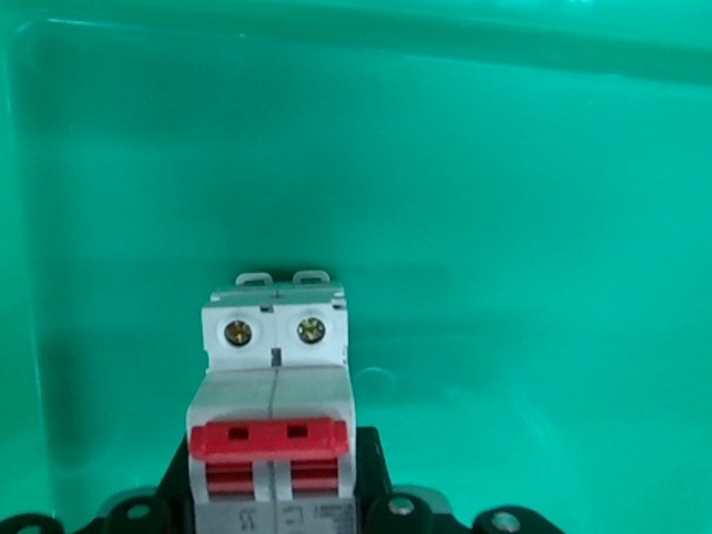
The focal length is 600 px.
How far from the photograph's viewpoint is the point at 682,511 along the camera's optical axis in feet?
0.74

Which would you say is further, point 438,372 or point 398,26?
point 438,372

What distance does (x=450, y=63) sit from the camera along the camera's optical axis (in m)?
0.15

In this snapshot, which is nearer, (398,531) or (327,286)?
(398,531)

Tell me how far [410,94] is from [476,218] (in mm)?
41

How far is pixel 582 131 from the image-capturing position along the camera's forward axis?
0.536 ft

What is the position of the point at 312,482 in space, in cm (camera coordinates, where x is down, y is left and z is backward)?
(4.5, 0.9, -12.4)

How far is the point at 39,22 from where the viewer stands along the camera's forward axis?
14.5cm

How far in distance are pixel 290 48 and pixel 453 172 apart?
5.6 centimetres

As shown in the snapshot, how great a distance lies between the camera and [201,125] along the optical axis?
158 millimetres

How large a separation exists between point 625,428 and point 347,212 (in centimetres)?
12.2

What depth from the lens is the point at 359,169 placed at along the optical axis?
0.17 meters

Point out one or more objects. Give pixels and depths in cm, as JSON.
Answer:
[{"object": "circuit breaker", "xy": [275, 462], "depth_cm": 12.3}]

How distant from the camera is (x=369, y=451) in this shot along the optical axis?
14.4 centimetres

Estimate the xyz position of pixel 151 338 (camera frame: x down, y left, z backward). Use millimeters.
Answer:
(23, 65, -186)

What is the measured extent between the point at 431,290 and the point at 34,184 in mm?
120

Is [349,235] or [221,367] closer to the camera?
[221,367]

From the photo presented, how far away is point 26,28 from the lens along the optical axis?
0.14m
